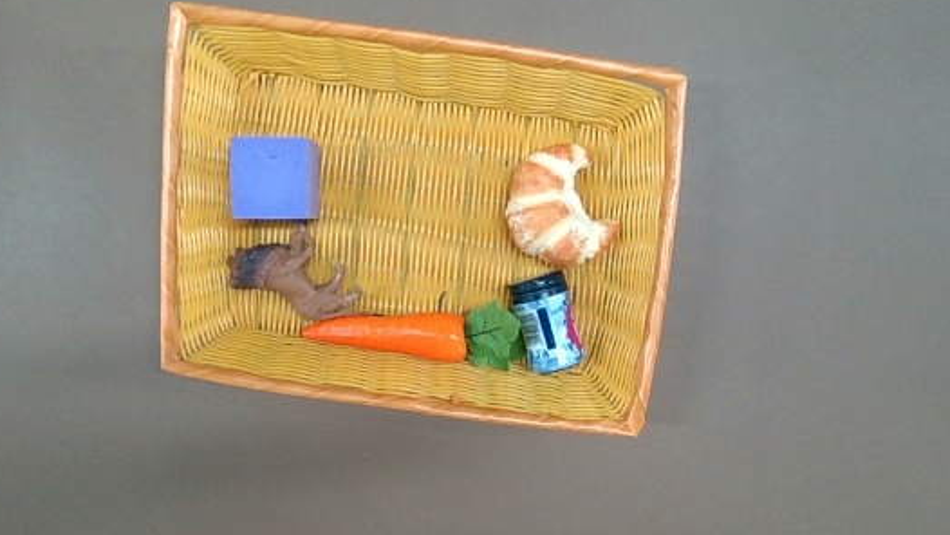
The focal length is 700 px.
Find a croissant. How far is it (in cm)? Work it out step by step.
Position in the image: (549, 225)
Opposite edges: (531, 154), (579, 263)
Apparent size = sqrt((579 - 531)**2 + (263 - 154)**2) = 119 px
Physical size ~ 9.6 cm
Distance = focal length * physical size / apparent size = 700 * 9.6 / 119 = 56.5 cm
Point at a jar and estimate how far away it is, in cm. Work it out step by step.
Position in the image: (542, 302)
Opposite edges: (534, 279), (560, 369)
Apparent size = sqrt((560 - 534)**2 + (369 - 279)**2) = 94 px
Physical size ~ 7.7 cm
Distance = focal length * physical size / apparent size = 700 * 7.7 / 94 = 57.3 cm
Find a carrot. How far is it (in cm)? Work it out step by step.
Position in the image: (430, 335)
Opposite edges: (304, 337), (465, 337)
Apparent size = 465 - 304 = 161 px
Physical size ~ 13.9 cm
Distance = focal length * physical size / apparent size = 700 * 13.9 / 161 = 60.4 cm
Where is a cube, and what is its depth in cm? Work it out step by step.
Position in the image: (273, 167)
Opposite edges: (232, 178), (318, 178)
Apparent size = 318 - 232 = 86 px
Physical size ~ 6.5 cm
Distance = focal length * physical size / apparent size = 700 * 6.5 / 86 = 52.9 cm
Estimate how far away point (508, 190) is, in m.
0.593
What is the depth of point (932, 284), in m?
0.603
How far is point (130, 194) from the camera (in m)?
0.600
